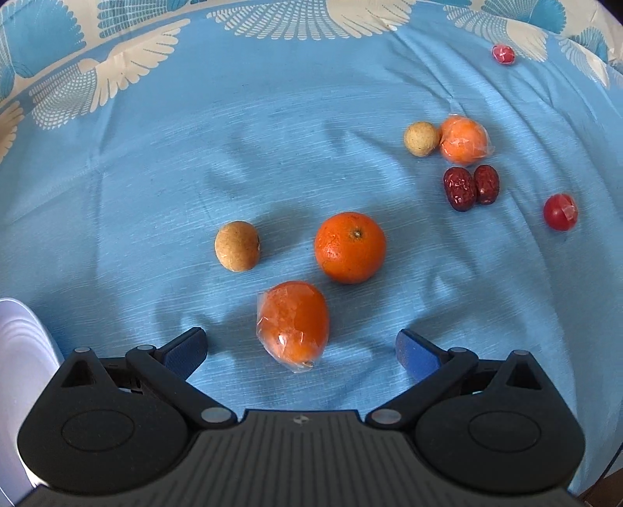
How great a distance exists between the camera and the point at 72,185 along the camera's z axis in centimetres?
19.1

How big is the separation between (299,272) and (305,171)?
0.221 ft

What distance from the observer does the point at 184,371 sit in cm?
11.0

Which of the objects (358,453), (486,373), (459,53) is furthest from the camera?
(459,53)

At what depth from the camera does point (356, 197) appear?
6.84 inches

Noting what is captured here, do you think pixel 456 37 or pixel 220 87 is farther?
pixel 456 37

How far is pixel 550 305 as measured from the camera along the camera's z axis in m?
0.142

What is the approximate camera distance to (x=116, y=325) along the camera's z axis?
0.153 metres

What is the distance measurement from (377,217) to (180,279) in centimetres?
12.3

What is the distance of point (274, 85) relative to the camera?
0.211 metres

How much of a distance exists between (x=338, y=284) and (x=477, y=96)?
228 mm

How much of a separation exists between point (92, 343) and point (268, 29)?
33.9cm

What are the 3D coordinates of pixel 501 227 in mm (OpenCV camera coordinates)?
(135, -23, 164)

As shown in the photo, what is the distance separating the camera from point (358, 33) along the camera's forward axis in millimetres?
238

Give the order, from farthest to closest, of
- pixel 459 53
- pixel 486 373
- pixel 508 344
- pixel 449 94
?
pixel 459 53 → pixel 449 94 → pixel 508 344 → pixel 486 373

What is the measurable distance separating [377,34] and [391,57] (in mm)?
51

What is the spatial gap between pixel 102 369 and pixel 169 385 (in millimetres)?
26

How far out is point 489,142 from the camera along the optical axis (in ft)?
0.536

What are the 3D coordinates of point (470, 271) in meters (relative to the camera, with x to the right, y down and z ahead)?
(0.102, 0.006, 0.155)

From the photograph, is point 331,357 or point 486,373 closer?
point 486,373

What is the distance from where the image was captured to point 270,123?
196 mm

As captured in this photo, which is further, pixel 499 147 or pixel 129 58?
pixel 129 58

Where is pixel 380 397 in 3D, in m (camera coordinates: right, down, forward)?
(0.040, 0.071, 0.134)
